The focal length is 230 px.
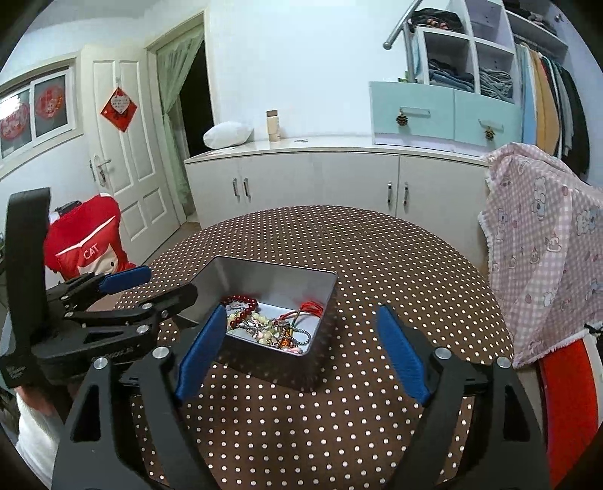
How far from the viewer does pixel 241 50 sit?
44.00 inches

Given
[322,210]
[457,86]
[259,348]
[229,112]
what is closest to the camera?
[259,348]

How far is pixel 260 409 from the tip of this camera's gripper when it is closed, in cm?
11.5

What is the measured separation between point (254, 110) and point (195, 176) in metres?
0.601

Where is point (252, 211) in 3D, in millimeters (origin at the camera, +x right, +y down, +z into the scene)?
(-251, -177, 1189)

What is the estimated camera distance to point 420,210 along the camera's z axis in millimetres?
888

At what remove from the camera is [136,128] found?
4.751 feet

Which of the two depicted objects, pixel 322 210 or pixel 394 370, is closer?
pixel 394 370

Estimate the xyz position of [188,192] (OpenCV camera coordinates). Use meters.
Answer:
(-1.185, -0.564, 2.203)

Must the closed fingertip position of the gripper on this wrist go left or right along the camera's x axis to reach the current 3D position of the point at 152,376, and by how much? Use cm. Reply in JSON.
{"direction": "left", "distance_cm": 4.8}

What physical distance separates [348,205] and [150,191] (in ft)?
5.826

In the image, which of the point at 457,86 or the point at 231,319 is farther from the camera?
the point at 457,86

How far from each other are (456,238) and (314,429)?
1.017 metres

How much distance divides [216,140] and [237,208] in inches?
19.98

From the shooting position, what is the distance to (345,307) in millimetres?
258

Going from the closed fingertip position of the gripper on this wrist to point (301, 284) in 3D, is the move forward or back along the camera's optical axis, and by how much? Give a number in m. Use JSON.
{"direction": "forward", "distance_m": 0.102}

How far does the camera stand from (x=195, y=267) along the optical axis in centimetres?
35.1

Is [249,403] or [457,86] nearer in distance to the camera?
[249,403]

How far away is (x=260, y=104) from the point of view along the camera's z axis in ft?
4.291

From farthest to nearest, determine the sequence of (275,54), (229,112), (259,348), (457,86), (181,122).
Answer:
(181,122), (229,112), (275,54), (457,86), (259,348)

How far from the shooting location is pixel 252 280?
25.4cm

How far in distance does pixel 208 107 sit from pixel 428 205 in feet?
6.690

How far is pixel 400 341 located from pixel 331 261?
0.853 feet

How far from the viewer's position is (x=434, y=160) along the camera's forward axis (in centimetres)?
76.2

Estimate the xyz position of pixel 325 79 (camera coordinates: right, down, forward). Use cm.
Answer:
(14.1, -95.8, 109.1)

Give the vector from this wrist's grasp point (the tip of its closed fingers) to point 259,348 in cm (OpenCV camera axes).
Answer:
(-3.0, 3.5, 2.0)

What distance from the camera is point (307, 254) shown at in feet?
1.179
